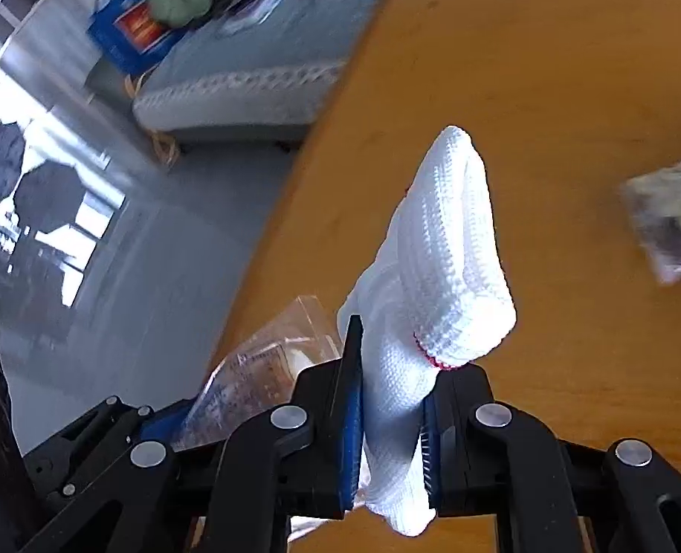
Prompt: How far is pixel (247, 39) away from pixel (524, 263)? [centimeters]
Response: Roughly 121.2 centimeters.

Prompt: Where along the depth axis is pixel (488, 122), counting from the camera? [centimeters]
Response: 30.3 centimeters.

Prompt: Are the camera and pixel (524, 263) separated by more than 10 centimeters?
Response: yes

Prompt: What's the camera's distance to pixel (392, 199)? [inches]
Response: Looks like 12.7 inches.

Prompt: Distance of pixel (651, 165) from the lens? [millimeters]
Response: 225 millimeters.

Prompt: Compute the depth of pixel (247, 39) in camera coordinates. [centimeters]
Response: About 118.1 centimeters from the camera.

